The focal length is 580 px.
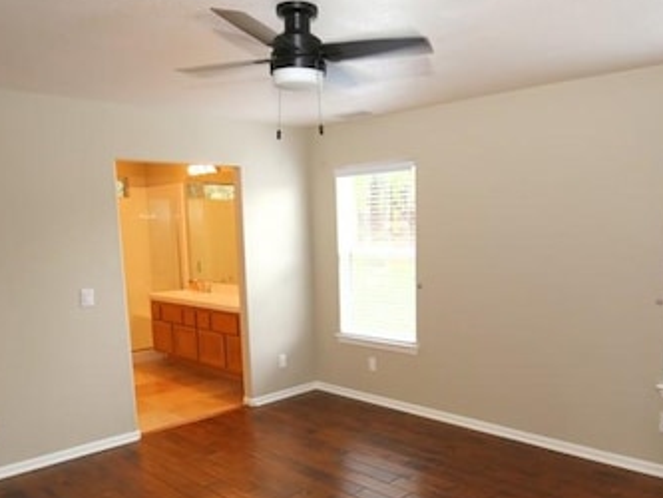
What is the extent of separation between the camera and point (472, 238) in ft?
14.0

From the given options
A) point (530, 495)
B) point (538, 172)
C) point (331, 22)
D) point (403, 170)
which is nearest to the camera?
point (331, 22)

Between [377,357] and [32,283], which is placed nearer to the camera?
[32,283]

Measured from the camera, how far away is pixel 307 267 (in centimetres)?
563

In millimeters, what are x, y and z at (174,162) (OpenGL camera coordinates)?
(-1188, 643, -4722)

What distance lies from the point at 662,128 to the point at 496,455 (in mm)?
2322

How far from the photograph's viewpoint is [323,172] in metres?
5.48

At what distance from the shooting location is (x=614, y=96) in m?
3.50

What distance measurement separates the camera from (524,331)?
13.0ft

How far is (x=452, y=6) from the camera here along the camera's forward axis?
8.09 feet

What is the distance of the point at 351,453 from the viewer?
397 cm

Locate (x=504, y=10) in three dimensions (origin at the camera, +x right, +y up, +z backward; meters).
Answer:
(0.74, 0.99, -2.49)

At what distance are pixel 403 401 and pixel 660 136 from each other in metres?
2.84

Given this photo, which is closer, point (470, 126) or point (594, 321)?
point (594, 321)

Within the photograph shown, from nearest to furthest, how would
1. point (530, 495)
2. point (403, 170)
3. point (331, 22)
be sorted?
point (331, 22) → point (530, 495) → point (403, 170)

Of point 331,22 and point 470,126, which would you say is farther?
point 470,126

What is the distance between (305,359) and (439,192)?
7.17 feet

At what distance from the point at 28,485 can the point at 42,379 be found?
2.29 ft

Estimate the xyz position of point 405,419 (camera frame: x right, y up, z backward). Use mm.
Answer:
(624, -1424, -4642)

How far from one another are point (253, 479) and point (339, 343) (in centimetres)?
199

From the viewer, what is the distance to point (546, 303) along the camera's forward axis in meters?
3.83

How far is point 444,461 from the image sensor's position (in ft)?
12.2

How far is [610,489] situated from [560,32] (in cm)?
253
